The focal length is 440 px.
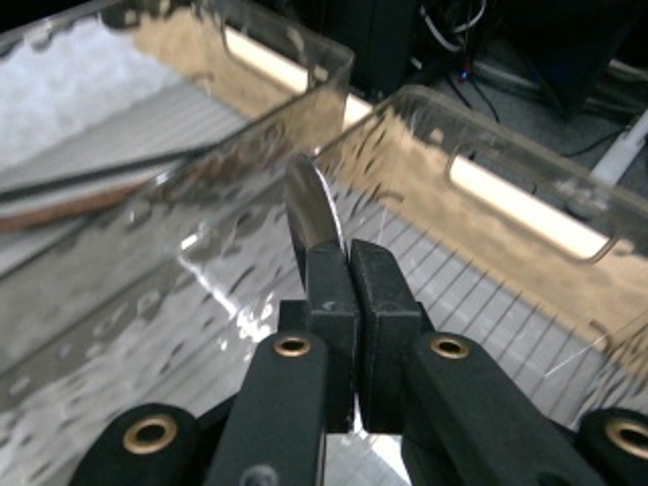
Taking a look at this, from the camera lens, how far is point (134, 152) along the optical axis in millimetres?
288

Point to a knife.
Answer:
(312, 209)

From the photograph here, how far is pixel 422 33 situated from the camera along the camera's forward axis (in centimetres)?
128.6

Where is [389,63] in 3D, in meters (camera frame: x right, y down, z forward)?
(0.187, -0.512, 1.267)

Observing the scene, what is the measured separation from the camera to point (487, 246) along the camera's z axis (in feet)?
0.813

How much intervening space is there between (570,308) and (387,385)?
0.635 ft

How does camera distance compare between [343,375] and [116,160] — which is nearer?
[343,375]

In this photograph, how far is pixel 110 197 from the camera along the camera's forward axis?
26.0cm

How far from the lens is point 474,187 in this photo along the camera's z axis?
0.782 feet

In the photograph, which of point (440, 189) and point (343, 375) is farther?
point (440, 189)

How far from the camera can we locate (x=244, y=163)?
207 millimetres

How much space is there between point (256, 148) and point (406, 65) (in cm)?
120.8

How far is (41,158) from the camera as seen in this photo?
28.3cm

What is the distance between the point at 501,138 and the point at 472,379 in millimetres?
174

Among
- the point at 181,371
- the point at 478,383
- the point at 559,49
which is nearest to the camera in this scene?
the point at 478,383

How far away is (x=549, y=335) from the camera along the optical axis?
230 millimetres

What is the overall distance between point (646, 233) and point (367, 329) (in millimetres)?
171

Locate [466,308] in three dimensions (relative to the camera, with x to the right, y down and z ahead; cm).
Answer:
(7.5, 3.5, 23.7)
